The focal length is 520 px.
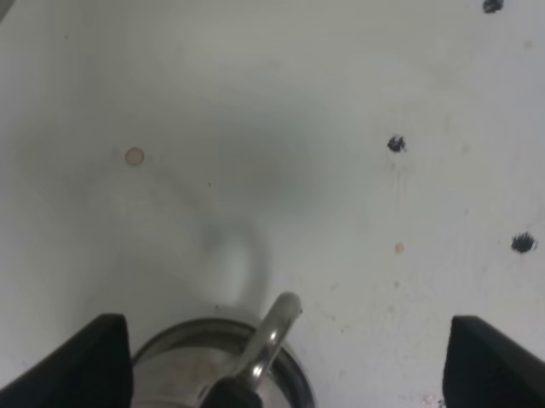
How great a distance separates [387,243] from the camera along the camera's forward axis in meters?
0.269

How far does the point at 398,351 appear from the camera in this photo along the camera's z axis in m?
0.266

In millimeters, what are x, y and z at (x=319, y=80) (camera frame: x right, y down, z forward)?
(26, -65, 274)

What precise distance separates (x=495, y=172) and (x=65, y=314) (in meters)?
0.243

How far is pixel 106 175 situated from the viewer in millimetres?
286

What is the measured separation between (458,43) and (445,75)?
1.7 centimetres

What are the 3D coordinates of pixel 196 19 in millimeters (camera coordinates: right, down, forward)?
(-41, -100, 283)

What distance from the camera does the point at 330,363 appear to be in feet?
0.888

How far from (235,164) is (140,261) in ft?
0.248

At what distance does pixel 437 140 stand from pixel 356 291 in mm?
89

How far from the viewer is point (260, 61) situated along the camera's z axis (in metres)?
0.279

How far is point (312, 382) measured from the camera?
272 mm

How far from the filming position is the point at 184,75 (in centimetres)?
28.5

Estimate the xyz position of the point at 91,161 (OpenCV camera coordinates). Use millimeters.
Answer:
(-99, -23, 287)

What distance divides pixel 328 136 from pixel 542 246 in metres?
0.119

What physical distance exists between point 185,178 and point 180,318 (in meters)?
0.076

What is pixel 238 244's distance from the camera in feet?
0.916

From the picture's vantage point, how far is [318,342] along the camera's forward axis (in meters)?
0.272
